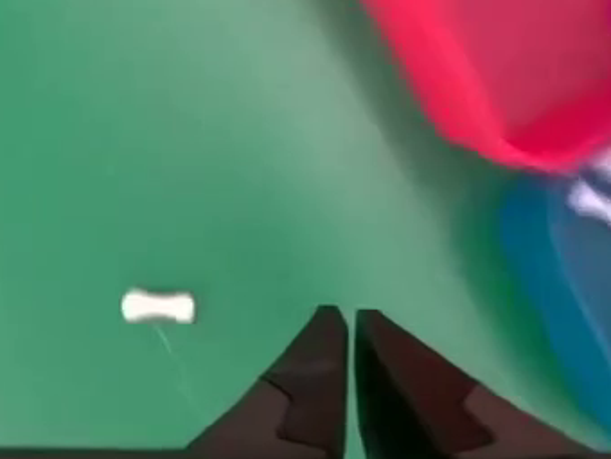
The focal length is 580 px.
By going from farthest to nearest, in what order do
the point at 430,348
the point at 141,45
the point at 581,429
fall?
the point at 141,45, the point at 430,348, the point at 581,429

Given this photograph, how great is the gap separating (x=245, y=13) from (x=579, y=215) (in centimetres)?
14.1

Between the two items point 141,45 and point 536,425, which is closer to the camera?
point 536,425

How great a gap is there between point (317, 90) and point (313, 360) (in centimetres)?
14.2

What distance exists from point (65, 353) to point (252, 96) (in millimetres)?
117

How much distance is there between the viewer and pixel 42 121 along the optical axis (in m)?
0.207

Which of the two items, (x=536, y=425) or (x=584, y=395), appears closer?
(x=536, y=425)

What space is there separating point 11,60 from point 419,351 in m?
0.185

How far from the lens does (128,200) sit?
21.0 centimetres

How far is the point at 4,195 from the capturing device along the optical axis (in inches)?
8.21

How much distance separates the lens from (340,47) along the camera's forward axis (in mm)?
208

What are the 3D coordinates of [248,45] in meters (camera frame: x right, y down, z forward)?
(-0.020, -0.065, 0.207)

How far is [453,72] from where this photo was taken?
0.654 ft

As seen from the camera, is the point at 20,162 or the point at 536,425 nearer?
the point at 536,425

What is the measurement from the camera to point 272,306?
0.703 ft

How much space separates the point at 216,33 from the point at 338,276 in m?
0.097

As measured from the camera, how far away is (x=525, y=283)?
0.216m

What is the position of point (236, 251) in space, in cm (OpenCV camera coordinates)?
(-2.5, 0.8, 21.3)

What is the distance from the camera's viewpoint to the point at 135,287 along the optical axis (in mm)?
212

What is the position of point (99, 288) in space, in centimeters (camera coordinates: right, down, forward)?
(-7.5, 2.2, 21.2)

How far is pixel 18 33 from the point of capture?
0.204 m

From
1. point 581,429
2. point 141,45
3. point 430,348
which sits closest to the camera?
point 581,429

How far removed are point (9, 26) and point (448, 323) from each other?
19.1 cm
